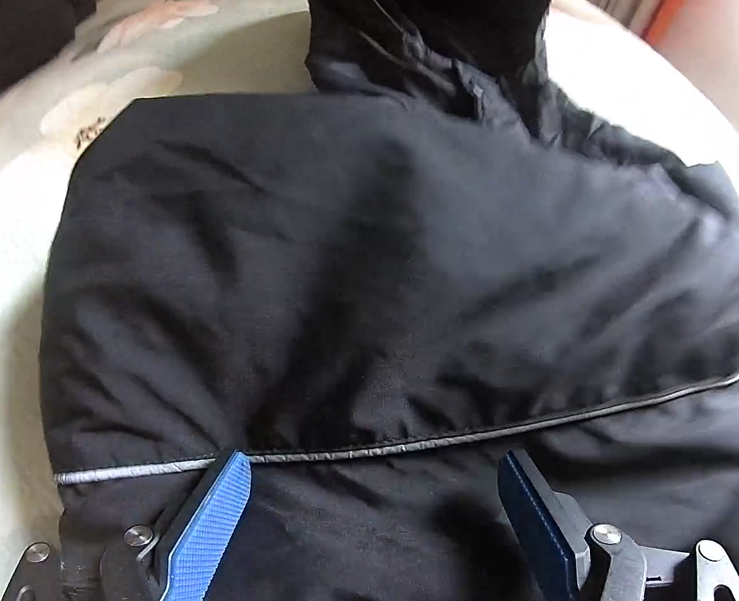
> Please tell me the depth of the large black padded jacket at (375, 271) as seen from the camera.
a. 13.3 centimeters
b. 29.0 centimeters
a. 13.3 centimeters
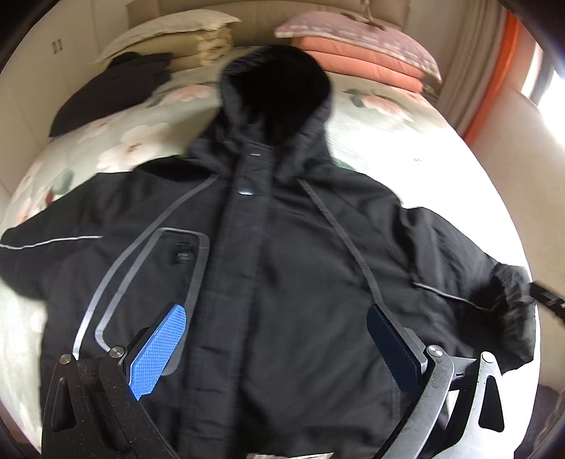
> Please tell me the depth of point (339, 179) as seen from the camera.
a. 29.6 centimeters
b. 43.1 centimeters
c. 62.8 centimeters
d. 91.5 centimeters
a. 29.6 centimeters
